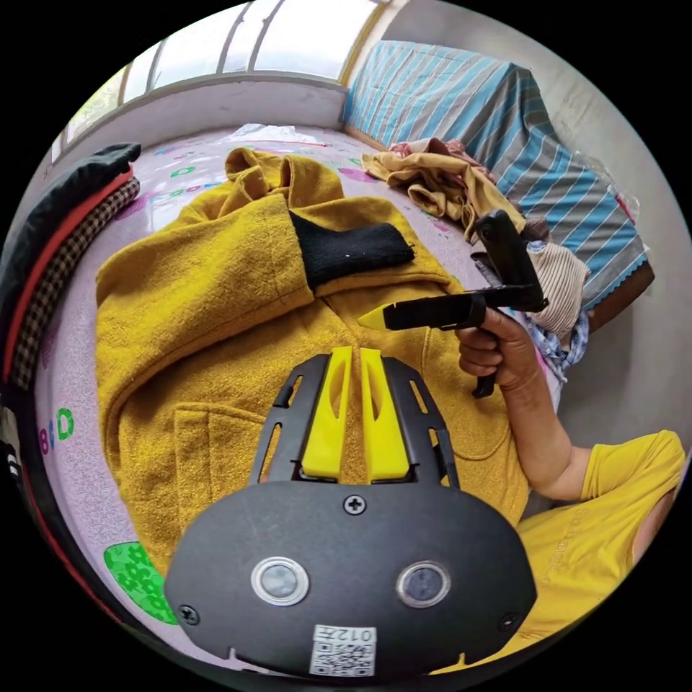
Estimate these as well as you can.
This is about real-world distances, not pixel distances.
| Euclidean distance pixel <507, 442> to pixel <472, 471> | 9.1 centimeters |
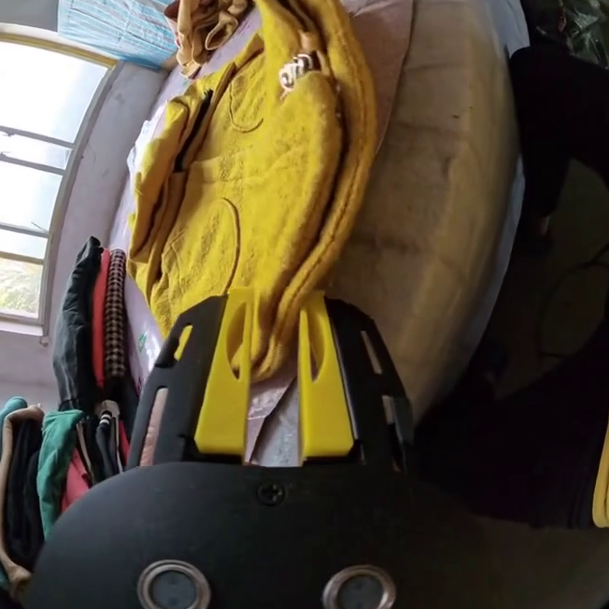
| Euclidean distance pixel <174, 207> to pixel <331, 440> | 50.6 centimeters |
